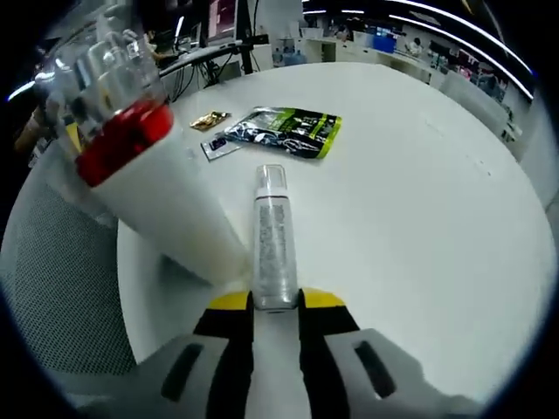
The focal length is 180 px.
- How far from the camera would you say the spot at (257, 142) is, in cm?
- About 22.8 centimeters
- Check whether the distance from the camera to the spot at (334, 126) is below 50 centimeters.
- Yep
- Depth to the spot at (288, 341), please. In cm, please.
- About 10.3 centimeters
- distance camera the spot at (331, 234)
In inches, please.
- About 5.8 inches
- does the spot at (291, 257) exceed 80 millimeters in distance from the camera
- Yep
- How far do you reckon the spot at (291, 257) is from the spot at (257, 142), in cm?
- About 16.6 centimeters
